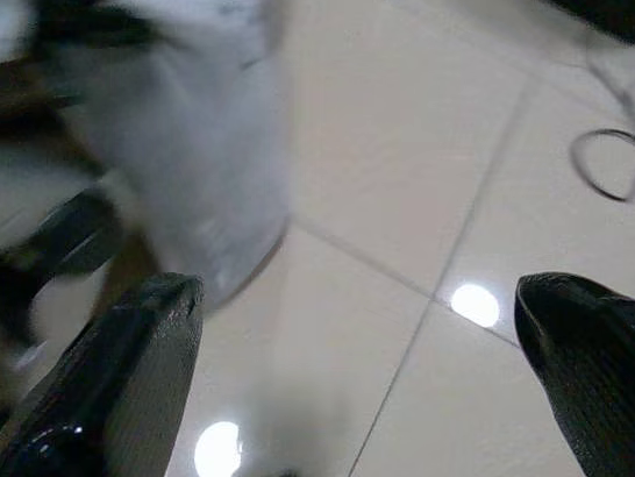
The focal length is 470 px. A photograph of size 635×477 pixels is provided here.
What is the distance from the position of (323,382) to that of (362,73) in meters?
0.538

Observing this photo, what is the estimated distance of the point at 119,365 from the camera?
2.51 inches

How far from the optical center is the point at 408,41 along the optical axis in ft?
2.906

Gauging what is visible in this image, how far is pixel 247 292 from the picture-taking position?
65.3 cm

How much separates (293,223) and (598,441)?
2.115 feet

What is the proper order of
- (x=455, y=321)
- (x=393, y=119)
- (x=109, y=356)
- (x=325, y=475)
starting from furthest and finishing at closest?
(x=393, y=119) → (x=455, y=321) → (x=325, y=475) → (x=109, y=356)

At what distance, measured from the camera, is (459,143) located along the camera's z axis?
32.21 inches

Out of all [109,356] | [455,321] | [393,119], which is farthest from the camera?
[393,119]

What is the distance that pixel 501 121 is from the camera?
84.3 cm

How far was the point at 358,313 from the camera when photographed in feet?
2.194

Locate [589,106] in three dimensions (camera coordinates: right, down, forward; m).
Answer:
(0.508, -0.246, 0.880)

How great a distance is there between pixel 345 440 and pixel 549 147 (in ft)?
2.004

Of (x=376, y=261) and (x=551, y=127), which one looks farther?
(x=551, y=127)

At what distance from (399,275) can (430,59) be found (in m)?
0.430

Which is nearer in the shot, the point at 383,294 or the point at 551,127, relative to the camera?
the point at 383,294

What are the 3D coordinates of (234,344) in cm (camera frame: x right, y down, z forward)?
(-11.0, 14.1, 62.3)

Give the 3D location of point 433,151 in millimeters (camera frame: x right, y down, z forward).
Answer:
(197, -146, 806)

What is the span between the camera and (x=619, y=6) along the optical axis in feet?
3.103

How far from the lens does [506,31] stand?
36.44 inches

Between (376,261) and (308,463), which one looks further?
(376,261)

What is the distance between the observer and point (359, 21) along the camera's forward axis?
35.06 inches

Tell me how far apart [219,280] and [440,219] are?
1.178 ft
